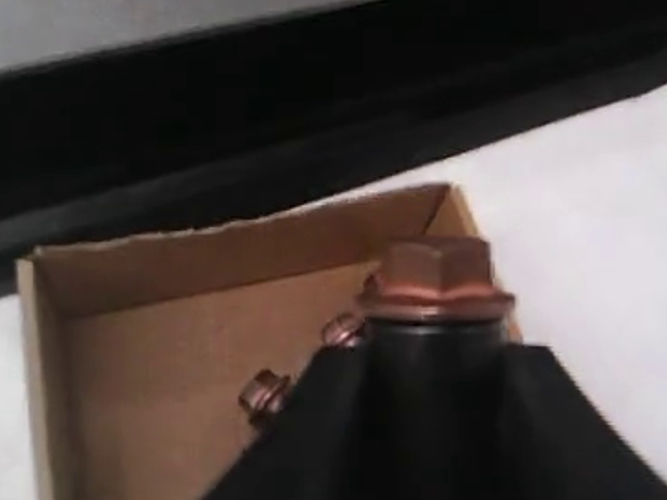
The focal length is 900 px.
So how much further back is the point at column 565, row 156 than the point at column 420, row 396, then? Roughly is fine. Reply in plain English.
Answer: Measured from the camera, the point at column 565, row 156 sits behind the point at column 420, row 396 by 292 millimetres.
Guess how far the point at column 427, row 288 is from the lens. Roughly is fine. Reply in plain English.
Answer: Relative to the camera, the point at column 427, row 288 sits at a depth of 112 millimetres.
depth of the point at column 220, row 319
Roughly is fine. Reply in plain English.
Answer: The distance from the camera to the point at column 220, row 319 comes out to 344 millimetres.
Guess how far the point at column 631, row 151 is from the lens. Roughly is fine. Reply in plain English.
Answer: In this image, the depth of the point at column 631, row 151 is roughly 407 millimetres.
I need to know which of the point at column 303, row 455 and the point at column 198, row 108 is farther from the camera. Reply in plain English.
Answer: Depth comparison of the point at column 303, row 455 and the point at column 198, row 108: the farther is the point at column 198, row 108.
